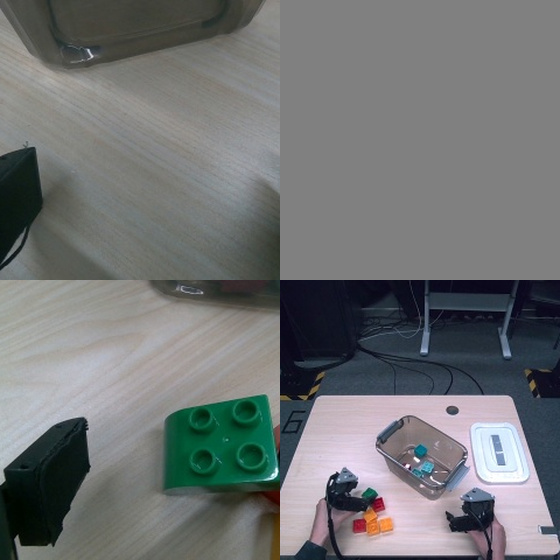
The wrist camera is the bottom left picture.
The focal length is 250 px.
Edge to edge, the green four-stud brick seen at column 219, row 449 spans 4.4 cm.
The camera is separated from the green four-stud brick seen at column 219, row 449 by 10.1 cm.
